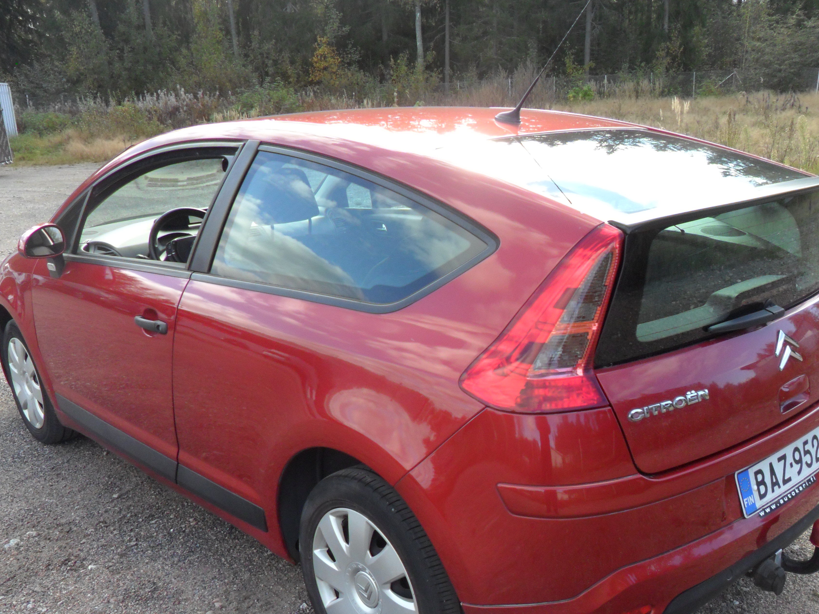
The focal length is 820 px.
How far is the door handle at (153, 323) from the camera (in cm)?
264.2
